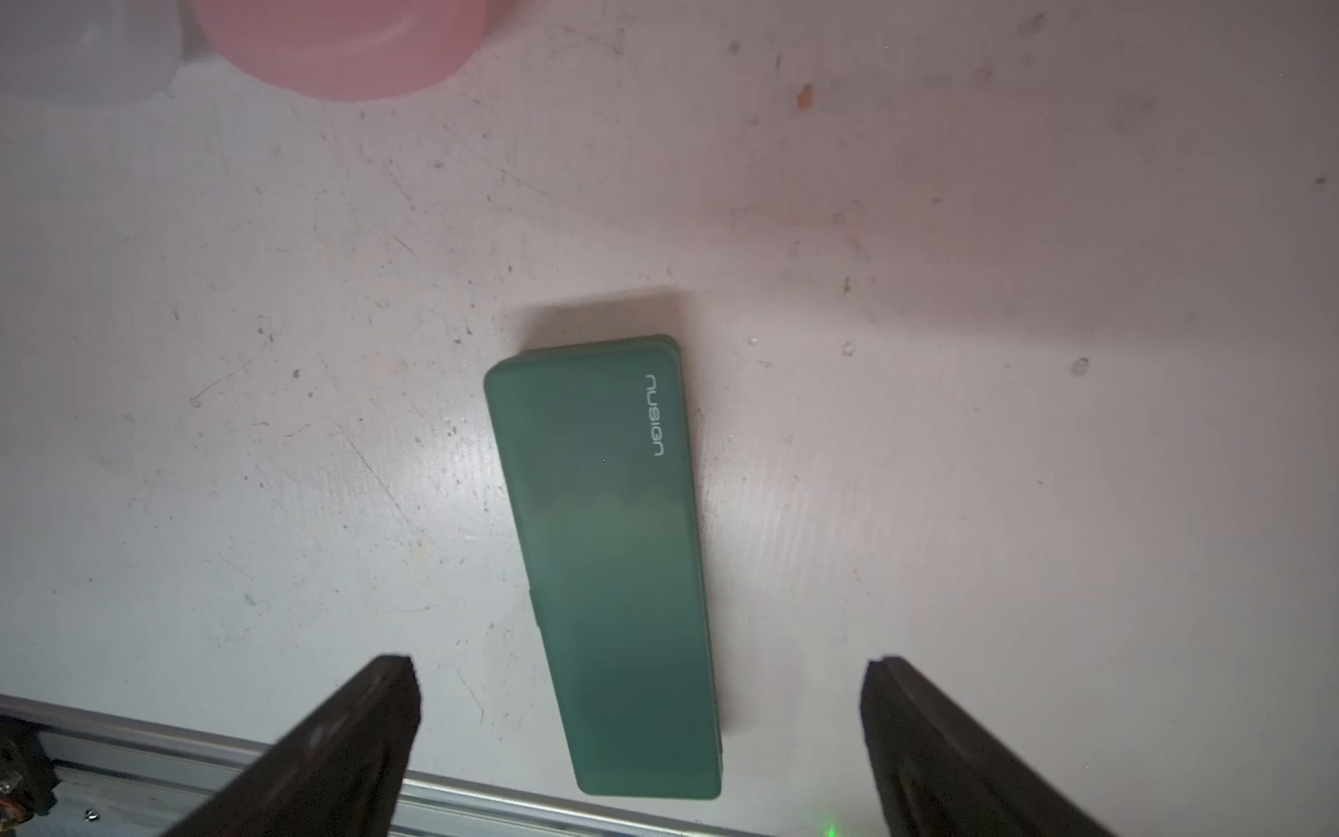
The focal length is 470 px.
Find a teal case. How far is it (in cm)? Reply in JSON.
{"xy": [588, 411], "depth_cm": 16.0}
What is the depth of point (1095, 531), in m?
0.180
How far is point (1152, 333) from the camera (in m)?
0.157
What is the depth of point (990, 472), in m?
0.177
